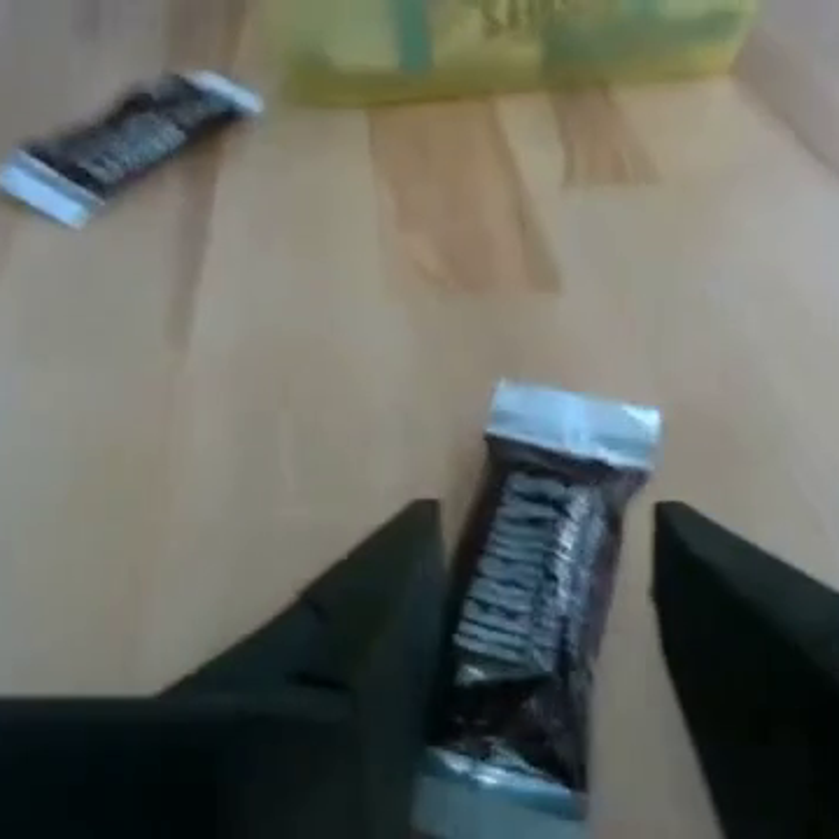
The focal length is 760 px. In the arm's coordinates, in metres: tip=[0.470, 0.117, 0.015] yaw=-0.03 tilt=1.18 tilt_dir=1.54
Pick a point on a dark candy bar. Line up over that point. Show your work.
Dark candy bar: pixel (527, 600)
Where the gripper would land: (560, 584)
Gap right in the image ≈ -0.005 m
Gap up in the image ≈ -0.003 m
Image right, in the arm's axes = (cos(yaw), sin(yaw)) = (cos(-0.03), sin(-0.03)) = (1.000, -0.030)
Image up, in the arm's axes = (-sin(yaw), cos(yaw)) = (0.030, 1.000)
Move = gap right × image right + gap up × image up = -0.005 × (1.000, -0.030) + (-0.003) × (0.030, 1.000) = (-0.005, -0.003) m
Target = tip + move = (0.470, 0.117) + (-0.005, -0.003) = (0.465, 0.114) m
Distance to move = √((-0.005)² + (-0.003)²) = 0.006 m
Lined up before the move (within 0.02 m)? 0.006 < 0.02, so yes
